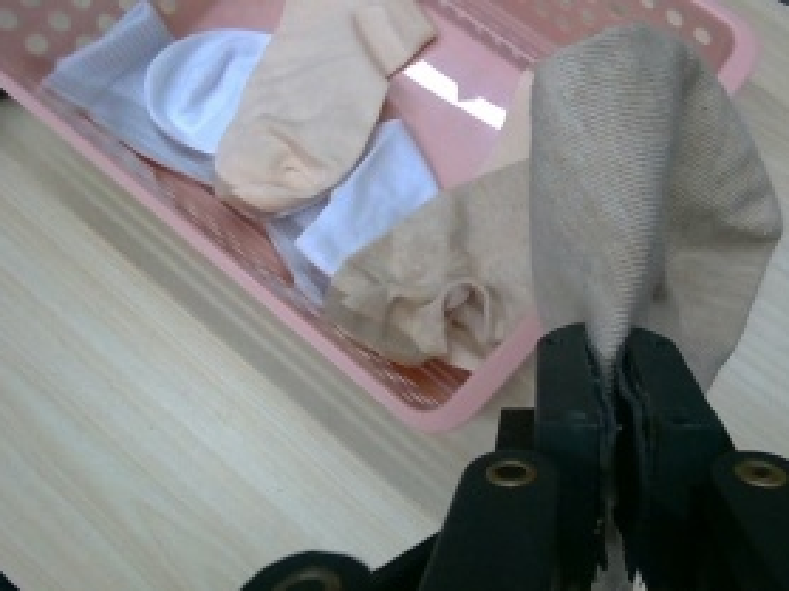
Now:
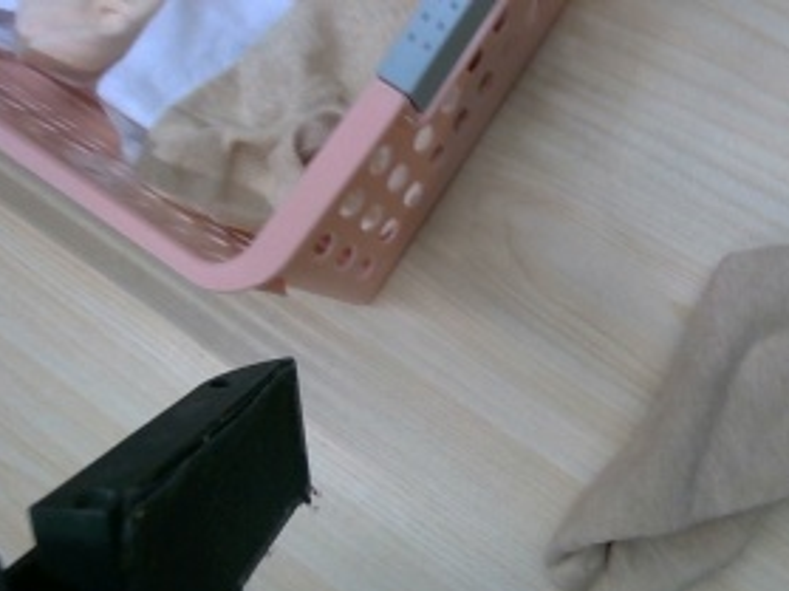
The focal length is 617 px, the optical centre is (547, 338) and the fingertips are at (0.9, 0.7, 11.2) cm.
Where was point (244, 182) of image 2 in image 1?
[396, 324]
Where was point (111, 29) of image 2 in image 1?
[300, 191]
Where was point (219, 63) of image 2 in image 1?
[377, 226]
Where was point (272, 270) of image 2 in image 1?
[460, 420]
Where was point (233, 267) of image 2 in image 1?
[434, 414]
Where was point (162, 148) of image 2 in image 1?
[349, 299]
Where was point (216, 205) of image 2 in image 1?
[381, 342]
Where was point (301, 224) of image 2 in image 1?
[486, 390]
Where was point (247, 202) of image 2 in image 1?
[398, 340]
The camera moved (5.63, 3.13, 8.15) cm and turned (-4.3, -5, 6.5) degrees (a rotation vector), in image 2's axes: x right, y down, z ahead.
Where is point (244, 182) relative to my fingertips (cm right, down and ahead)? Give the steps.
In image 1: (396, 324)
Lens distortion: small
Corrected for the turn = (396, 324) rotated by (4.3, 5, -6.5) degrees = (448, 292)
Parallax in x = 448 - 244 = 204 px
Pixels from centre = 448 - 547 = -99 px
Depth = (focal length · move right - pixels from centre · move ahead) / parallax = (617 · 5.63 - (-99) · 8.15) / 204 = (3473.71 - (-806.85)) / 204 = 4280.56 / 204 = 21.0 cm
Right of the camera = (x - centre x) · depth / focal length = (244 - 547) · 21.0 / 617 = -10.3 cm
Down from the camera = (y - centre y) · depth / focal length = (182 - 338) · 21.0 / 617 = -5.3 cm
From the fingertips = (right, down, depth) - fingertips = (-10.3, -5.3, 21.0) - (0.9, 0.7, 11.2) = (-11.2, -6.0, 9.8) cm
Between the fingers? no
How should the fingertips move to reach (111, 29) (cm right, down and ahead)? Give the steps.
In image 1: (300, 191)
Lens distortion: small
Corrected for the turn = (300, 191) rotated by (4.3, 5, -6.5) degrees = (339, 172)
Parallax in x = 339 - 111 = 228 px
Pixels from centre = 339 - 547 = -208 px
Depth = (focal length · move right - pixels from centre · move ahead) / parallax = (617 · 5.63 - (-208) · 8.15) / 228 = (3473.71 - (-1695.2)) / 228 = 5168.91 / 228 = 22.7 cm
Right of the camera ≈ -16.2 cm
Down from the camera ≈ -11.5 cm
From the fingertips = (right, down, depth) - fingertips = (-16.2, -11.5, 22.7) - (0.9, 0.7, 11.2) = (-17.1, -12.2, 11.5) cm
Between the fingers? no
